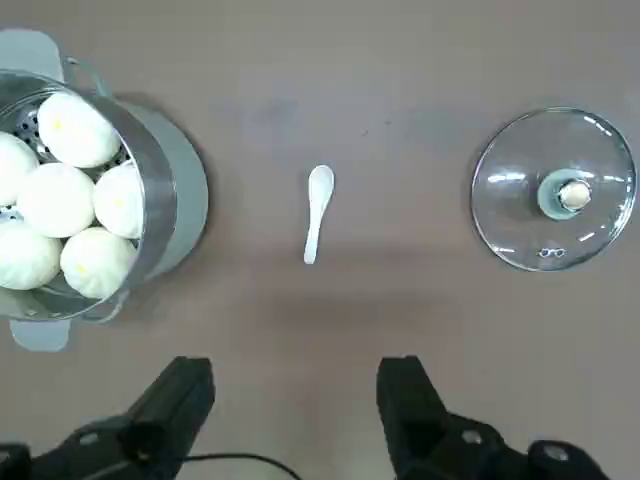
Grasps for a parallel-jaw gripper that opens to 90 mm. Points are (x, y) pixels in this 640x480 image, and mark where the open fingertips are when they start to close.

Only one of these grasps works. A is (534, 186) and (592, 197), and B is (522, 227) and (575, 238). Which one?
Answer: A

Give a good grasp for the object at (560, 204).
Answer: [[535, 183], [592, 201]]

